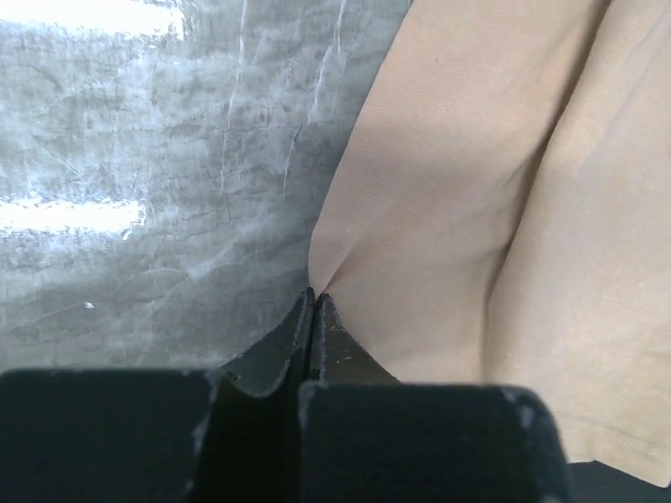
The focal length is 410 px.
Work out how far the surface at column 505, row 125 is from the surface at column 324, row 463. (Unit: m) I get 0.166 meters.
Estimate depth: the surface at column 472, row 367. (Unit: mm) The surface at column 472, row 367 sits about 200 millimeters away.
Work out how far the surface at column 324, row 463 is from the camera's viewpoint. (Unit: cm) Close to 3.0 centimeters.
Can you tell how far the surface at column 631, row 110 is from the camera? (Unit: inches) The camera is 6.7 inches from the surface at column 631, row 110.
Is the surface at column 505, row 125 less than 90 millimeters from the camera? no
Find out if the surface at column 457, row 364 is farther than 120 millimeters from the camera yes
